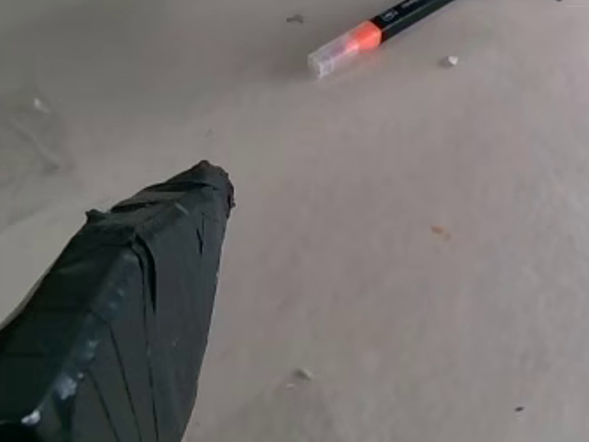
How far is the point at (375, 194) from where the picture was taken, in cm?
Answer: From the viewpoint of this photo, the point at (375, 194) is 25.1 centimetres away.
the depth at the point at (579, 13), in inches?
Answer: Measured from the camera, the point at (579, 13) is 11.3 inches away.
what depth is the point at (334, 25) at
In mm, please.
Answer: The depth of the point at (334, 25) is 288 millimetres.
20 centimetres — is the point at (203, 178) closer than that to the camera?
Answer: yes
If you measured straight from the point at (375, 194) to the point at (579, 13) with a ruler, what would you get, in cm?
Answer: Taking depth into account, the point at (375, 194) and the point at (579, 13) are 13.3 centimetres apart.
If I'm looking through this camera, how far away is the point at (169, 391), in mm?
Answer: In this image, the depth of the point at (169, 391) is roughly 81 millimetres.
